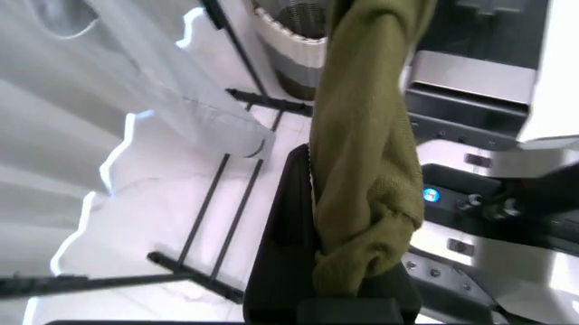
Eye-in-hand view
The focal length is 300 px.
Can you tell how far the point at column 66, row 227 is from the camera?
Approximately 118cm.
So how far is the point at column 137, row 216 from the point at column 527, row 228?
Approximately 125cm.
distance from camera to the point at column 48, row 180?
Approximately 105cm.
